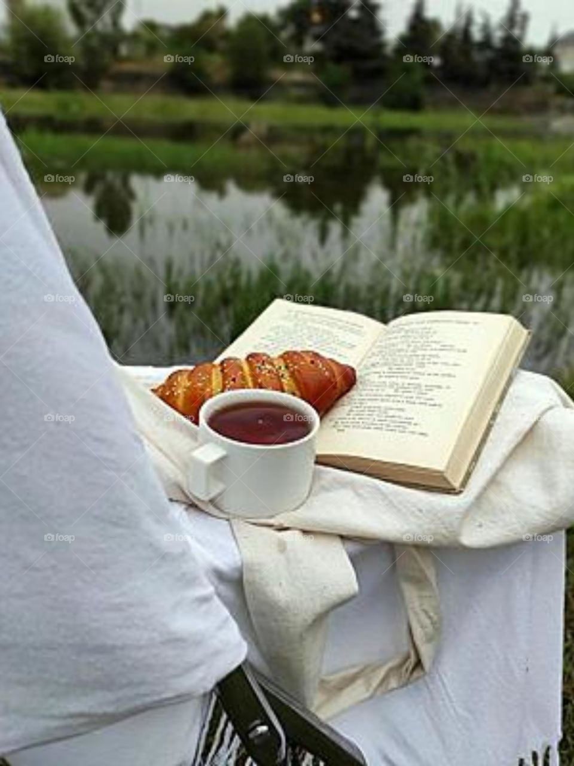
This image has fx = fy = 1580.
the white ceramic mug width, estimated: 0.3 ft
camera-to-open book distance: 4.4 ft
